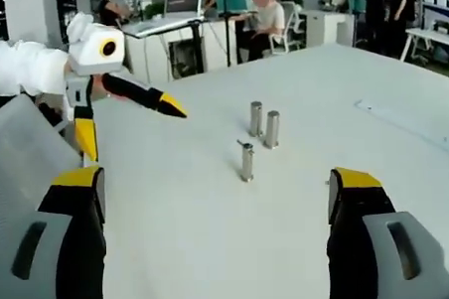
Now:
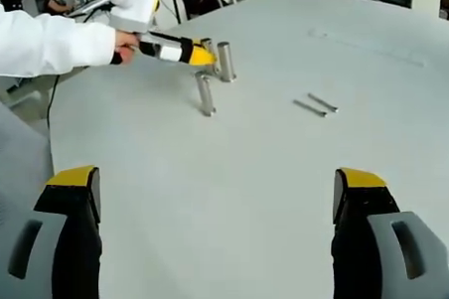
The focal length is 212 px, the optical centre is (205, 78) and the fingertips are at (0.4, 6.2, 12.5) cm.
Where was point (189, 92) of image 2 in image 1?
[231, 152]
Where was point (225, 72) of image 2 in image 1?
[269, 138]
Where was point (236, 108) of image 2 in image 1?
[273, 180]
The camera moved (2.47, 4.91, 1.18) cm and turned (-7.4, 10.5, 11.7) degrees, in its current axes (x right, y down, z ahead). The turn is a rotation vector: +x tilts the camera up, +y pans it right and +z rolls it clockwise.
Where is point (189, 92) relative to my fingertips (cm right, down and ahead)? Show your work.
Match in image 1: (231, 152)
Lens distortion: too large to triangulate
Depth by eye ≈ 33.9 cm
Right of the camera = (x − centre x) × depth / focal length = (189 − 205) × 33.9 / 212 = -2.6 cm
Down from the camera = (y − centre y) × depth / focal length = (92 − 78) × 33.9 / 212 = 2.2 cm
From the fingertips = (right, down, depth) − fingertips = (-2.6, 2.2, 33.9) − (0.4, 6.2, 12.5) = (-3.0, -4.0, 21.4) cm
Between the fingers? no
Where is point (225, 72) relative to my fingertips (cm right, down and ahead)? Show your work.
Match in image 1: (269, 138)
Lens distortion: too large to triangulate
Depth by eye ≈ 33.7 cm
Right of the camera = (x − centre x) × depth / focal length = (225 − 205) × 33.7 / 212 = 3.2 cm
Down from the camera = (y − centre y) × depth / focal length = (72 − 78) × 33.7 / 212 = -1.0 cm
From the fingertips = (right, down, depth) − fingertips = (3.2, -1.0, 33.7) − (0.4, 6.2, 12.5) = (2.8, -7.2, 21.2) cm
Between the fingers? no
